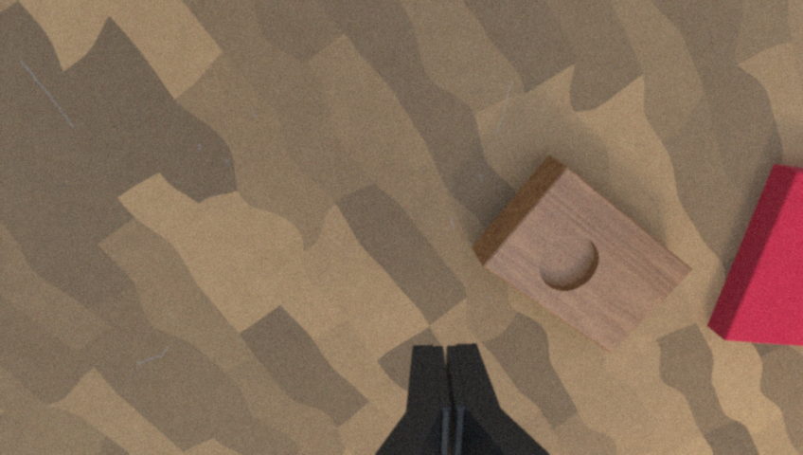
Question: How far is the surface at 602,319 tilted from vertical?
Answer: 90°

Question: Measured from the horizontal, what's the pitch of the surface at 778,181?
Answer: 90°

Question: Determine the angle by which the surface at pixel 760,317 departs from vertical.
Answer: 90°

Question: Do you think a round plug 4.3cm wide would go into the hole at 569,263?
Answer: no

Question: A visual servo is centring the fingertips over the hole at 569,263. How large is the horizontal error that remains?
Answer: 5.6cm

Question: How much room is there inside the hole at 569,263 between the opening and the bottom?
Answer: 0.4cm

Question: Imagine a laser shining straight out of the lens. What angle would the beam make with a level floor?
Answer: 67°

